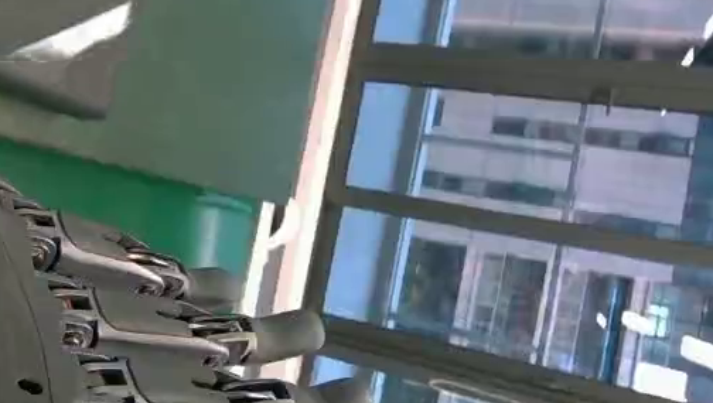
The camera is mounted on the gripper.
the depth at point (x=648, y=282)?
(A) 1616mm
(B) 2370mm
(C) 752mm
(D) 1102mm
(B) 2370mm
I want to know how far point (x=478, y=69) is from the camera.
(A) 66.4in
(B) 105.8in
(B) 105.8in
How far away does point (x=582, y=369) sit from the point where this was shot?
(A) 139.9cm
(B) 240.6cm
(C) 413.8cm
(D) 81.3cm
(B) 240.6cm
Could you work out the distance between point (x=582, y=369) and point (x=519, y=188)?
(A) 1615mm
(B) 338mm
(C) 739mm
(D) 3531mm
(C) 739mm
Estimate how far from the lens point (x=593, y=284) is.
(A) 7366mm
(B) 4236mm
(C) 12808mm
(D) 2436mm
(D) 2436mm
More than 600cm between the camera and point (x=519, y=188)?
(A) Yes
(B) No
(B) No
